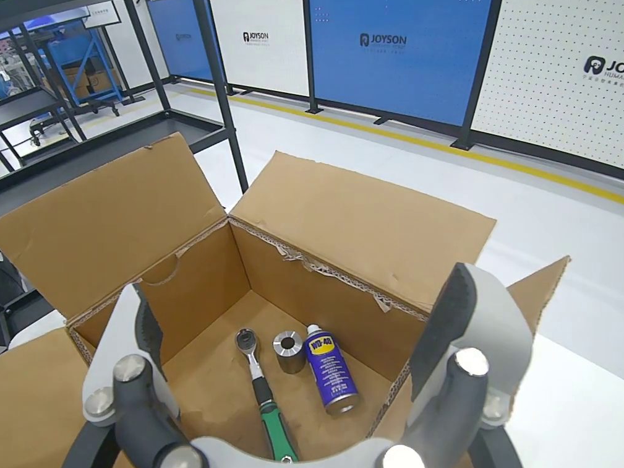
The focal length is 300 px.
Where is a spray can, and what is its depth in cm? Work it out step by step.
Pixel: (332, 376)
Edges: (313, 373), (345, 362)
Apparent size = √((345 - 313)² + (373 - 362)²) = 34 px
Physical size ≈ 4.0 cm
Distance = focal length · physical size / apparent size = 300 · 4.0 / 34 = 35.3 cm
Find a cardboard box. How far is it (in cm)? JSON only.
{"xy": [343, 251], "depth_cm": 32.2}
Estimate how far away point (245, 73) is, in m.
3.067
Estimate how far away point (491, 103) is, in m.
1.816
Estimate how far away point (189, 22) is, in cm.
293.5
